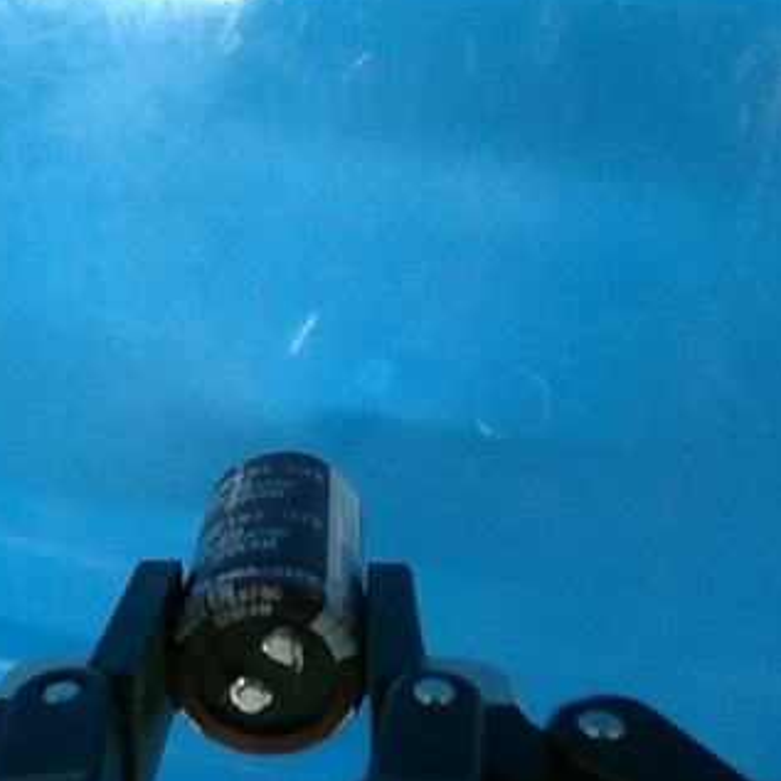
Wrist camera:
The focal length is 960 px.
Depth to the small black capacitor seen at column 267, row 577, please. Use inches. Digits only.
5.4
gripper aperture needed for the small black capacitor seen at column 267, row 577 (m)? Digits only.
0.027
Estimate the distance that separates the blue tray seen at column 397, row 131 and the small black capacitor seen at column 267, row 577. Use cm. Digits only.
9.0
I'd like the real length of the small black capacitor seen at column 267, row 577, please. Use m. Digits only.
0.048
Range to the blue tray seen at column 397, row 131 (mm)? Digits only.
186
